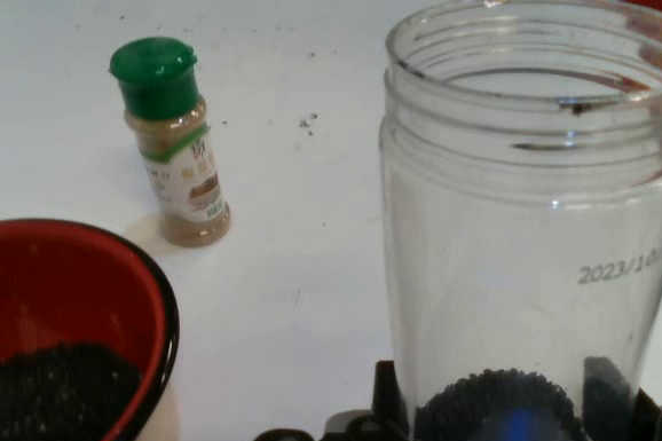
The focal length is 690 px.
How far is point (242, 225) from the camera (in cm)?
38.4
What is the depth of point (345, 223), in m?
0.380
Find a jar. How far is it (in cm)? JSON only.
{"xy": [543, 123], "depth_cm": 10.6}
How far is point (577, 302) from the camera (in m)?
0.125
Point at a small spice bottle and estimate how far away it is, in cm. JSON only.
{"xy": [151, 69], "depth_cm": 30.5}
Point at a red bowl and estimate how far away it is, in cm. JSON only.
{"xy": [77, 283], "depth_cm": 30.4}
